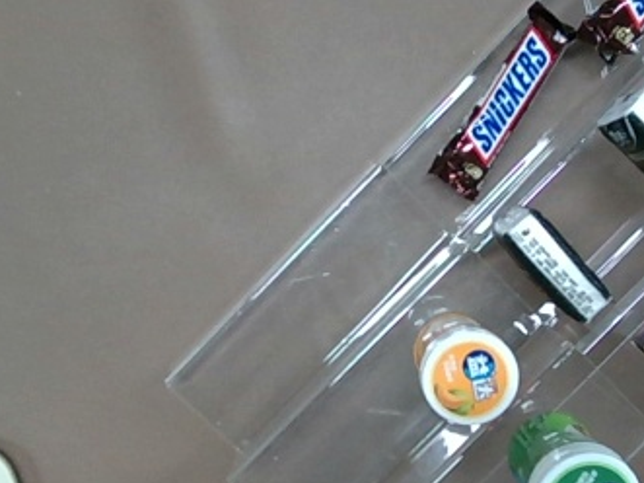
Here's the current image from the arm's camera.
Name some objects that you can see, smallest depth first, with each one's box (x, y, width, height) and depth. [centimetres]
1. chocolate bar: [496, 206, 115, 117]; 44.7 cm
2. chocolate bar: [428, 2, 148, 199]; 51.9 cm

